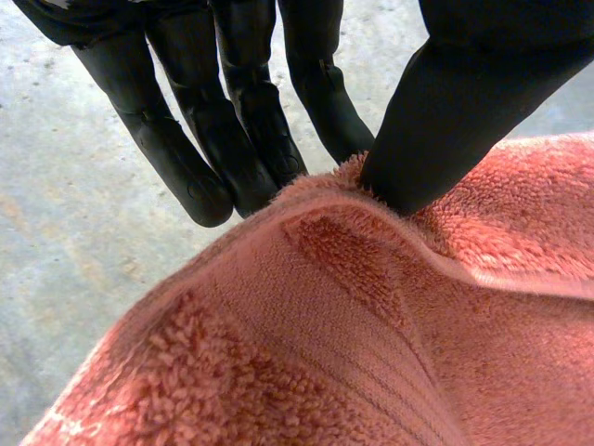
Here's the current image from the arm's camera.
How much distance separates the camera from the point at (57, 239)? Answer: Approximately 0.604 meters.
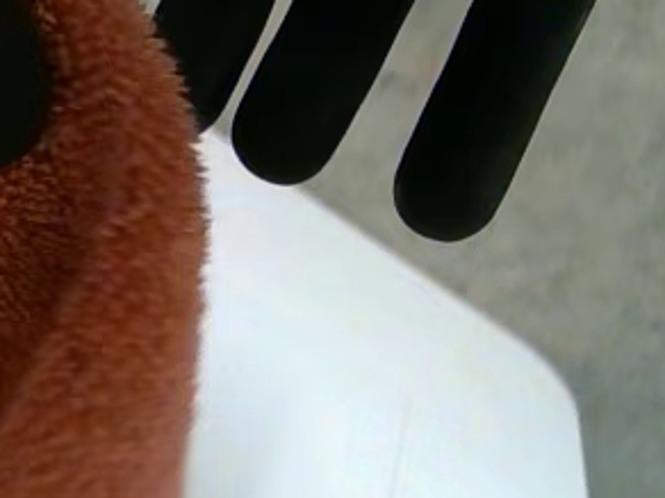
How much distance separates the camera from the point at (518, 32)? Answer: Approximately 0.128 meters.
